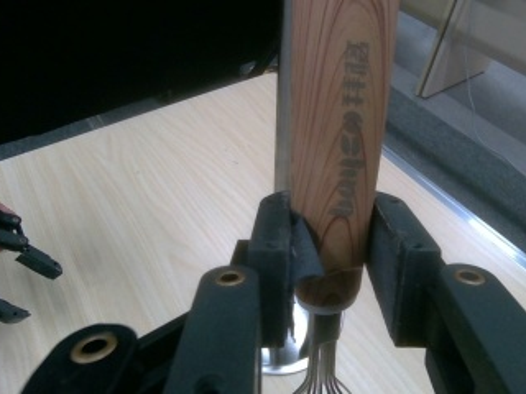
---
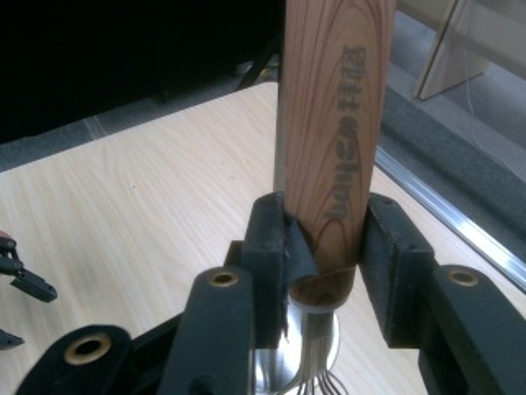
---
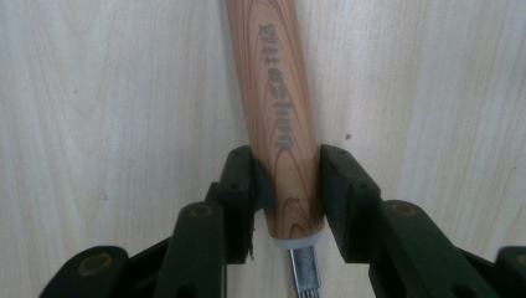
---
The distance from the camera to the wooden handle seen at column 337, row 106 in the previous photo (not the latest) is 7.8 centimetres.
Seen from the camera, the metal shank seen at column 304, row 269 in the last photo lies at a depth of 9.3 centimetres.
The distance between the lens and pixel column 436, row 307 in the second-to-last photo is 6.5 centimetres.
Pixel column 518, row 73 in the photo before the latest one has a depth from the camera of 127.4 centimetres.
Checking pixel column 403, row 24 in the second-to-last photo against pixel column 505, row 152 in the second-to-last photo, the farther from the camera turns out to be pixel column 403, row 24 in the second-to-last photo.
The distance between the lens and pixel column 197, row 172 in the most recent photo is 11.6 centimetres.
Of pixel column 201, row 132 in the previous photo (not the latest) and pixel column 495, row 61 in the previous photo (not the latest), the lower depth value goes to pixel column 201, row 132 in the previous photo (not the latest).
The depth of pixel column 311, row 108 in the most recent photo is 9.1 centimetres.
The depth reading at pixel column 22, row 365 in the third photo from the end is 36.9 centimetres.
